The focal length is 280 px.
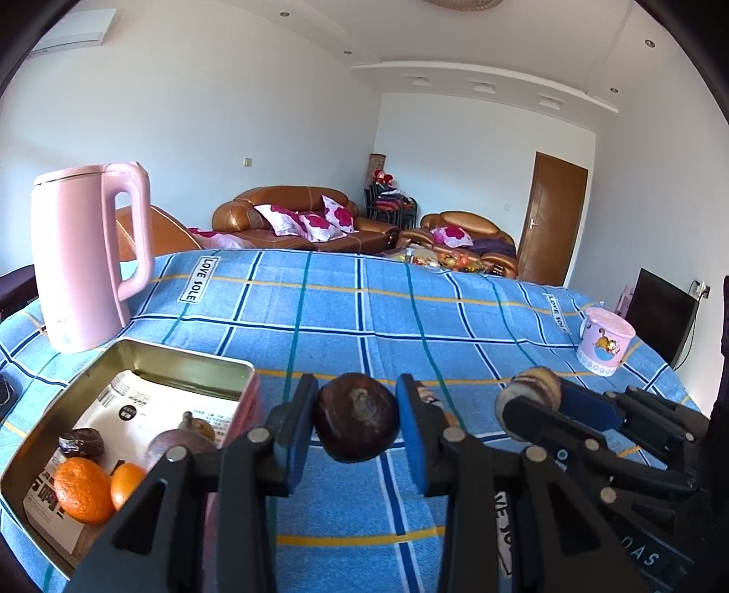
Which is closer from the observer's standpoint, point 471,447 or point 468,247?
point 471,447

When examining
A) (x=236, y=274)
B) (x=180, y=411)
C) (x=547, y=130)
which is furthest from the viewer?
(x=547, y=130)

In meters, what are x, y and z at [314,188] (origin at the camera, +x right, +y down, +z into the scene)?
(-0.497, -1.446, 3.019)

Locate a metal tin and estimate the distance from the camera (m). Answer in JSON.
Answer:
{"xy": [192, 365], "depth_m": 0.200}

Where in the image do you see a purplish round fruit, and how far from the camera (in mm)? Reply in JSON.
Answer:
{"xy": [176, 437], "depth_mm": 120}

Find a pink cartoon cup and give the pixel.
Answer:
(604, 342)

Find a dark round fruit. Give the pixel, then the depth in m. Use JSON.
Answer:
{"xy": [358, 422], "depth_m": 0.098}

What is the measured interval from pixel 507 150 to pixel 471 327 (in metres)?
4.284

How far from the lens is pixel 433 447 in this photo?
0.247ft

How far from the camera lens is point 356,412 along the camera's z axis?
100mm

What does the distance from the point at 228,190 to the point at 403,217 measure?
2.501m

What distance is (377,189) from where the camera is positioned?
3.842m

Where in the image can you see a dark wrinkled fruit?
(82, 445)

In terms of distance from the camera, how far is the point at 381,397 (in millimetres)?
106

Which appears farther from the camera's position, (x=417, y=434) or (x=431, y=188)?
(x=431, y=188)

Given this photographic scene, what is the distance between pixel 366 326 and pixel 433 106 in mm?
4681

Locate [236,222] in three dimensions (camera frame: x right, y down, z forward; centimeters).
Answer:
(-101.6, -75.6, 212.5)

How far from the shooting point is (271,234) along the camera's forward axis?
210.7 cm

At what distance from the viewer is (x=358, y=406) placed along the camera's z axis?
10.1 centimetres

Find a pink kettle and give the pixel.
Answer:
(87, 256)

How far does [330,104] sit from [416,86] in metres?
1.547

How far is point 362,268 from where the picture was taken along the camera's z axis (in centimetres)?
42.2

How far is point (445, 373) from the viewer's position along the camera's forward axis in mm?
293
